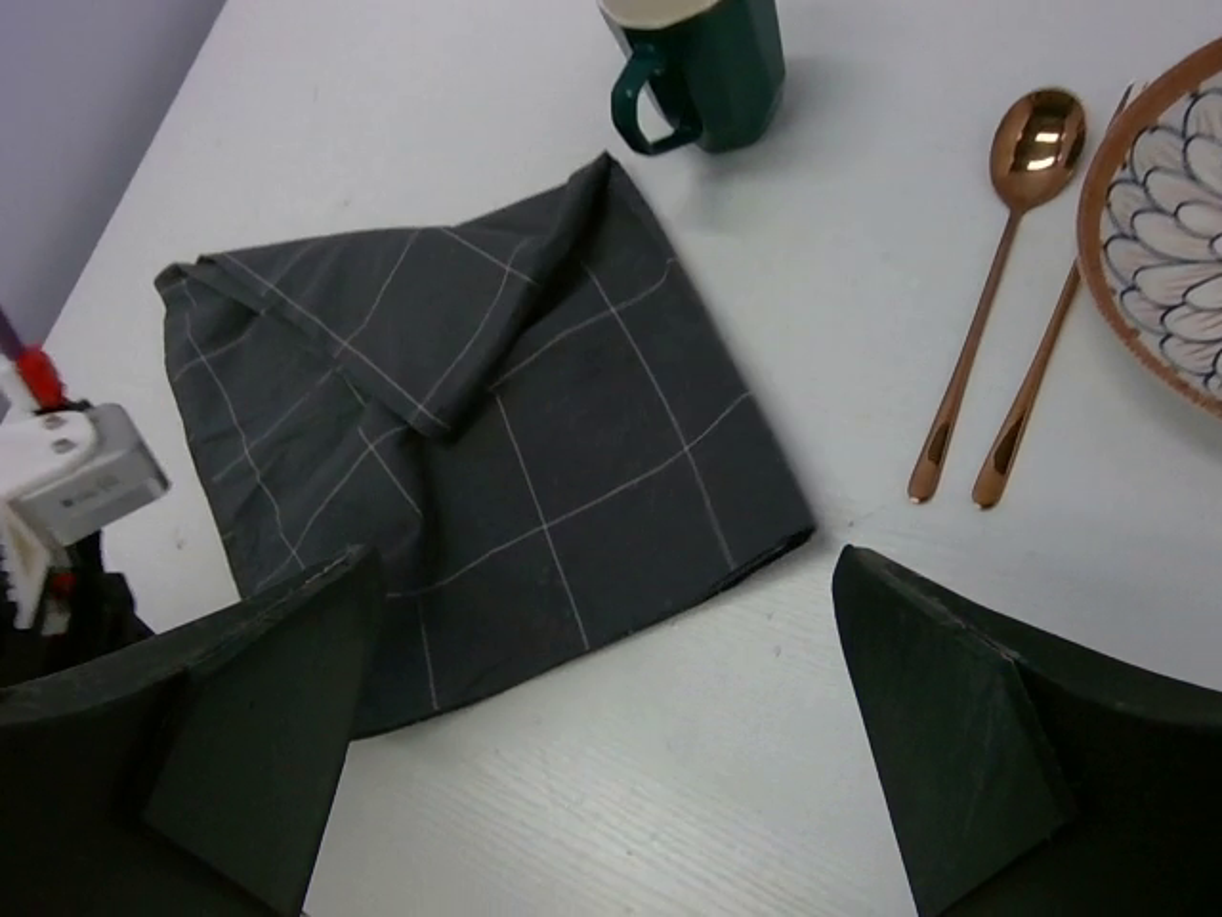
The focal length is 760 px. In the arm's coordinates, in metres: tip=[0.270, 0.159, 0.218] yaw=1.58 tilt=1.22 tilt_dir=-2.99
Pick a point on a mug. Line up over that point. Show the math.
Mug: pixel (709, 58)
Going straight down, the gripper lands at: (794, 651)
Error right in the picture ≈ -0.003 m
Error up in the picture ≈ 0.273 m
Picture right, in the arm's axes = (cos(yaw), sin(yaw)) = (cos(1.58), sin(1.58)) = (-0.009, 1.000)
Picture up, in the arm's axes = (-sin(yaw), cos(yaw)) = (-1.000, -0.009)
Move = error right × picture right + error up × picture up = -0.003 × (-0.009, 1.000) + 0.273 × (-1.000, -0.009) = (-0.273, -0.005) m
New position = tip + move = (0.270, 0.159) + (-0.273, -0.005) = (-0.003, 0.154) m
Distance to move = √((-0.273)² + (-0.005)²) = 0.273 m
Lined up before the move (within 0.02 m)? 0.273 ≥ 0.02, so no
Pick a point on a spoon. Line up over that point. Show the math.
Spoon: pixel (993, 287)
Going straight down, the gripper lands at: (794, 651)
Error right in the picture ≈ 0.109 m
Error up in the picture ≈ 0.164 m
Picture right, in the arm's axes = (cos(yaw), sin(yaw)) = (cos(1.58), sin(1.58)) = (-0.009, 1.000)
Picture up, in the arm's axes = (-sin(yaw), cos(yaw)) = (-1.000, -0.009)
Move = error right × picture right + error up × picture up = 0.109 × (-0.009, 1.000) + 0.164 × (-1.000, -0.009) = (-0.165, 0.108) m
New position = tip + move = (0.270, 0.159) + (-0.165, 0.108) = (0.105, 0.267) m
Distance to move = √((-0.165)² + 0.108²) = 0.197 m
Lined up before the move (within 0.02 m)? 0.197 ≥ 0.02, so no
